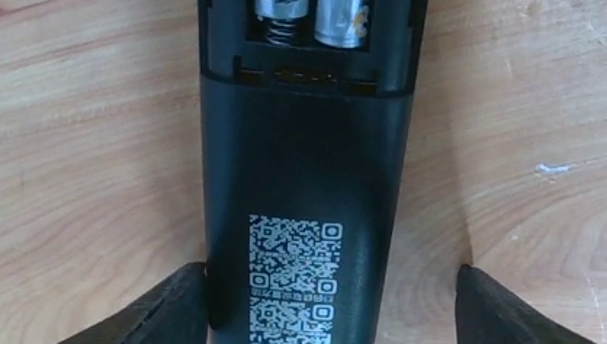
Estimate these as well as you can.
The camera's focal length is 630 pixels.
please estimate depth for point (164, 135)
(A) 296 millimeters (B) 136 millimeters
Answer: (B)
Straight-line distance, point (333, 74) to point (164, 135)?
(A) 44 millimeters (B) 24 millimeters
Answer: (A)
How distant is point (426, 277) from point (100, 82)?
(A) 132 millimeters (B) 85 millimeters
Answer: (B)
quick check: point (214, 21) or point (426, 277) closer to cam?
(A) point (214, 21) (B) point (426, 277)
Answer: (A)
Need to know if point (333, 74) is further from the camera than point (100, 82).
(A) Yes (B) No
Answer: (B)
